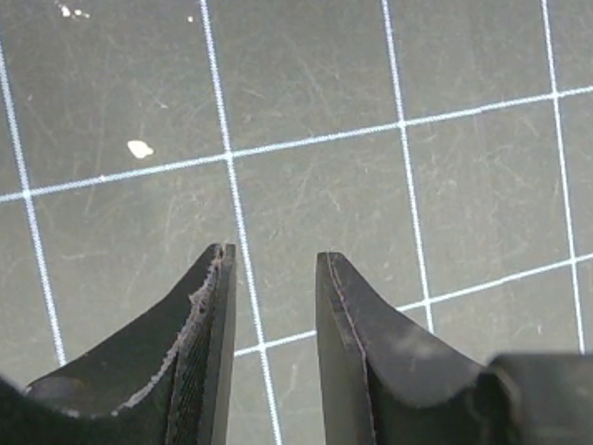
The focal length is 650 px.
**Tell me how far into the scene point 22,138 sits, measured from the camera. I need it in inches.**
12.5 inches

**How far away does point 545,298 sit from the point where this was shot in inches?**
16.8 inches

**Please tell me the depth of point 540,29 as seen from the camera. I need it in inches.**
15.8 inches

